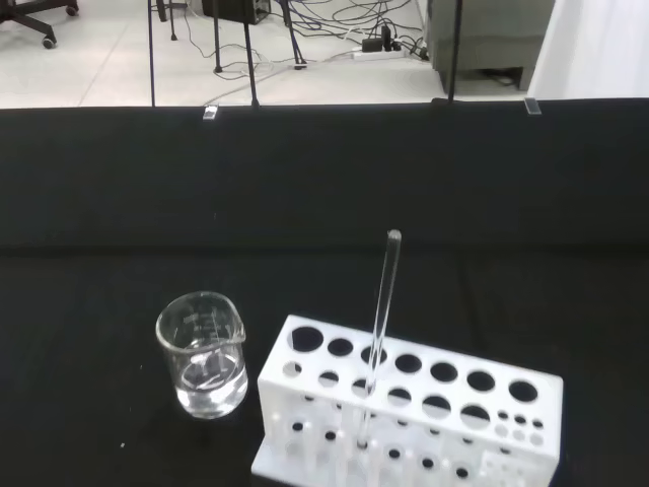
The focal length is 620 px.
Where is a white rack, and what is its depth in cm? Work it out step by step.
Position in the image: (406, 410)
Edge pixels: (259, 392), (557, 459)
Span in pixels = √((557 - 259)² + (459 - 392)²) = 305 px
Actual span ≈ 22.6 cm
Depth = focal length · actual span / span in pixels = 620 · 22.6 / 305 = 45.9 cm
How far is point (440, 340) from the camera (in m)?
0.62
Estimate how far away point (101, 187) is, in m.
0.83
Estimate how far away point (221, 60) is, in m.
2.72
